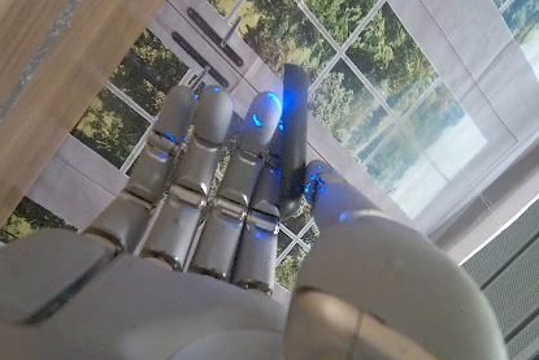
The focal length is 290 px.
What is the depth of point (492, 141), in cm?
65.3
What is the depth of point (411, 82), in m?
0.590
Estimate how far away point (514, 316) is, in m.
1.135
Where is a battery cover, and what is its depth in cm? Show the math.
Pixel: (295, 129)
Endpoints: (291, 215), (296, 66)
Span in the image = √((296 − 291)² + (215 − 66)²) = 149 px
Actual span ≈ 6.3 cm
Depth = focal length × actual span / span in the image = 290 × 6.3 / 149 = 12.3 cm
